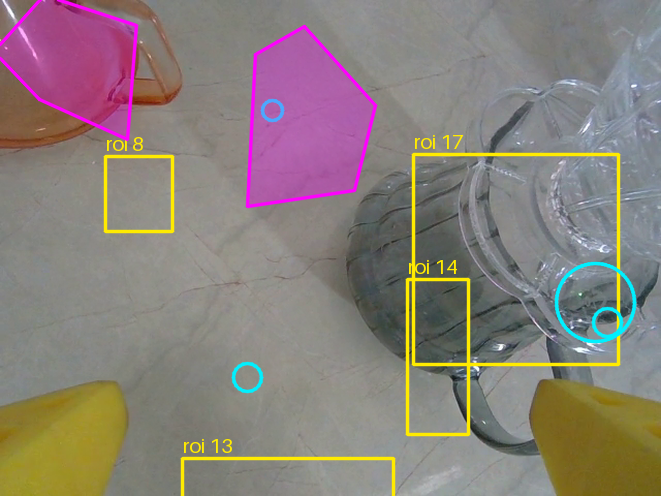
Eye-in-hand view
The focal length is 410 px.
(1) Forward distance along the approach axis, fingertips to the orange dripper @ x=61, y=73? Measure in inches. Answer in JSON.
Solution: {"result_in": 4.7}
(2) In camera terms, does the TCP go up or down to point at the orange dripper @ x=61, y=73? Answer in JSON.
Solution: {"result": "up"}
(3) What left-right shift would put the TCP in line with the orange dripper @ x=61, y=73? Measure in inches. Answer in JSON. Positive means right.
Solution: {"right_in": -4.4}
